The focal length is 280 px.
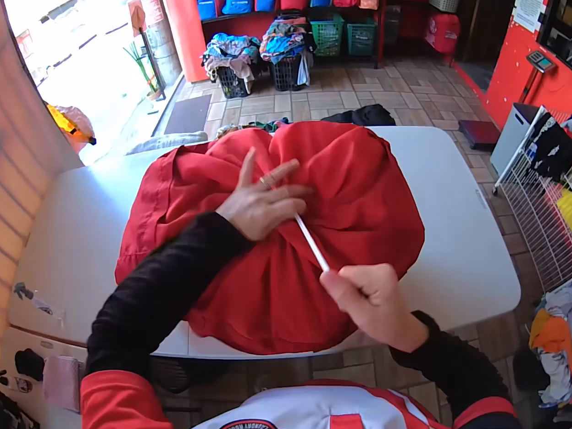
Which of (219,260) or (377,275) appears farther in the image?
(219,260)

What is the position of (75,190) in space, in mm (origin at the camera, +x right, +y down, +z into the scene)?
(-1045, -125, 1106)

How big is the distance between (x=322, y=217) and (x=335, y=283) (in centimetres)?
15.8

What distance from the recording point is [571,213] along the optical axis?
2.994ft

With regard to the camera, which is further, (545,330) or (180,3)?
(180,3)

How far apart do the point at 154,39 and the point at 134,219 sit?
3750mm

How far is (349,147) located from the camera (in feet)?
1.205

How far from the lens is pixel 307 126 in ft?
1.307

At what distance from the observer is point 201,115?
247.4cm

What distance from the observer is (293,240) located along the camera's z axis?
36.7cm

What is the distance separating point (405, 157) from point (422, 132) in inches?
7.75

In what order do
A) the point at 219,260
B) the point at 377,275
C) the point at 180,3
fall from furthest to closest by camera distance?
the point at 180,3 → the point at 219,260 → the point at 377,275

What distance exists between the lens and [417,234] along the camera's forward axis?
37.9 centimetres

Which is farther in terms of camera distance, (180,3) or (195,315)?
(180,3)

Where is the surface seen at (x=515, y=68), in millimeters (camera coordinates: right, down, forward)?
(1970, -1321, 1593)

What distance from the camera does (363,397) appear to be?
0.750ft

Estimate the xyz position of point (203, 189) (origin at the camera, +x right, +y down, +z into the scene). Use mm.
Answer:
(-123, -38, 407)

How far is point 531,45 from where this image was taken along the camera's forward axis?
1.294 metres

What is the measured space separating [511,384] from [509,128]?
1.712 meters

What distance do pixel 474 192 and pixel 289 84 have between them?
7.115 ft

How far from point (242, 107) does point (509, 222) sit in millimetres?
2397

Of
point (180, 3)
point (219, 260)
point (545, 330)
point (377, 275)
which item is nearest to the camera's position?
point (377, 275)

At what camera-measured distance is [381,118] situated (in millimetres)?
1270
